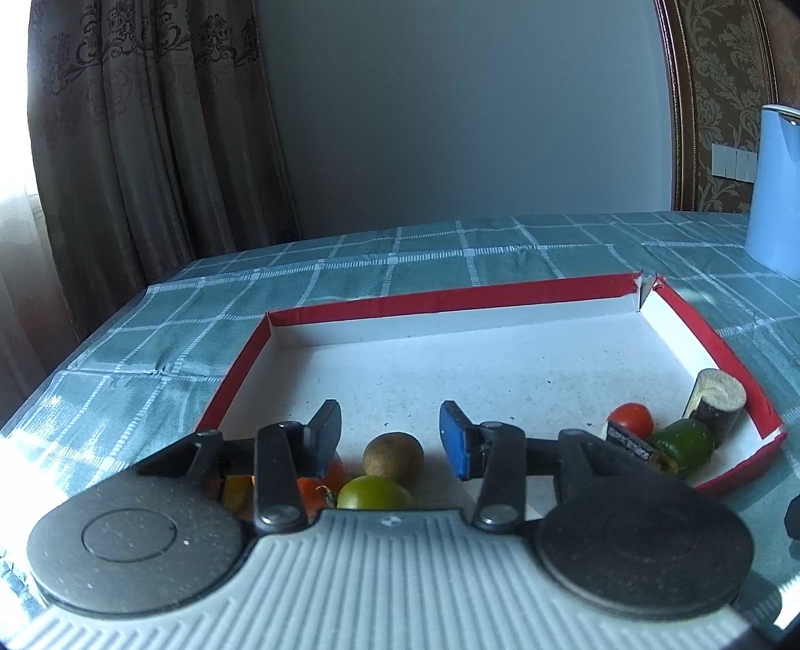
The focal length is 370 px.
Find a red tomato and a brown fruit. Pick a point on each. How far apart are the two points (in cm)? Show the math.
Red tomato: pixel (634, 416), depth: about 15.4 cm
Brown fruit: pixel (395, 457), depth: about 16.1 cm
Gap in the image plane: about 12.1 cm
Depth gap = 16.1 - 15.4 = 0.7 cm
Distance = sqrt(gap in the image plane^2 + depth gap^2) = sqrt(12.1^2 + 0.7^2) = 12.1 cm
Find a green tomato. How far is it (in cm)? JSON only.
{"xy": [365, 493], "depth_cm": 13.6}
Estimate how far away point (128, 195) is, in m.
0.64
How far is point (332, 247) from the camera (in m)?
0.53
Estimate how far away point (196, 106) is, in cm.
76.0
